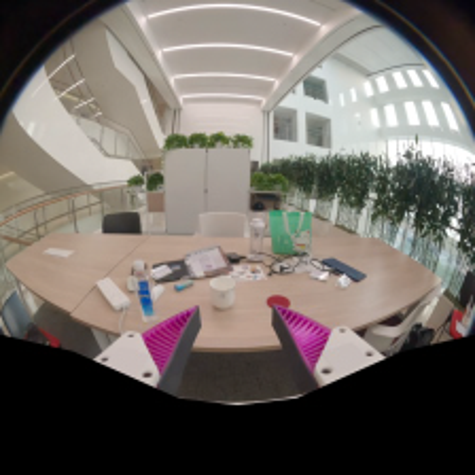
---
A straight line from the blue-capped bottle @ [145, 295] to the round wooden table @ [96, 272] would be 0.518 m long.
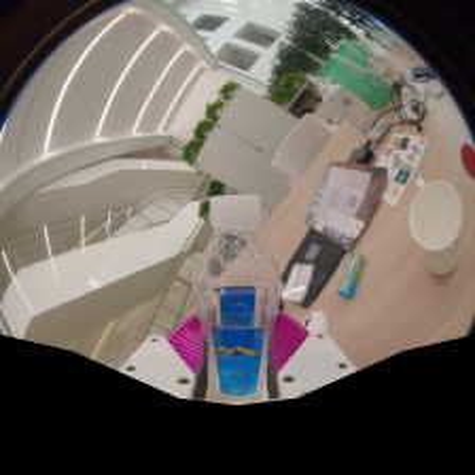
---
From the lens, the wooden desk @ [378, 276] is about 0.234 m away.
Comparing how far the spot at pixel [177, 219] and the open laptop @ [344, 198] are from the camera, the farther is the spot at pixel [177, 219].
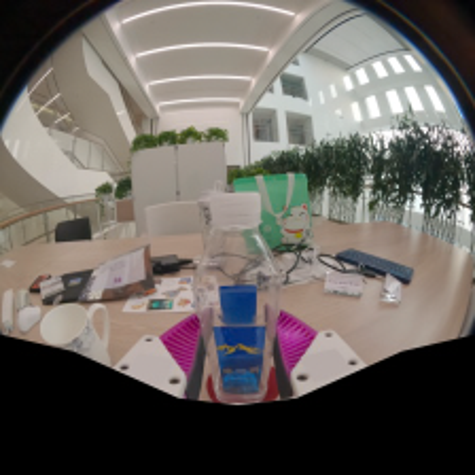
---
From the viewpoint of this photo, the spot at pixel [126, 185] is 2.755 m away.
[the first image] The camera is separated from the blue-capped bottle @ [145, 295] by 0.505 m.
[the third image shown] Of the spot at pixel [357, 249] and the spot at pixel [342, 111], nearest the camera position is the spot at pixel [357, 249].
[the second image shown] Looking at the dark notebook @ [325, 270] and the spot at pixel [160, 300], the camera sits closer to the dark notebook @ [325, 270].
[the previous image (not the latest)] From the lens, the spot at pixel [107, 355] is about 2.262 m away.
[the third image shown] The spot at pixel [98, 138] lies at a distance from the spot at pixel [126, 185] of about 3.126 m.
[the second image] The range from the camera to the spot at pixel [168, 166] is 5.919 m.
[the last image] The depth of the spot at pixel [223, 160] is 2.748 m.
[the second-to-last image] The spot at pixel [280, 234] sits 0.736 m from the camera.
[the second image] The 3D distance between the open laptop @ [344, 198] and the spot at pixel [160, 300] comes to 4.090 m.
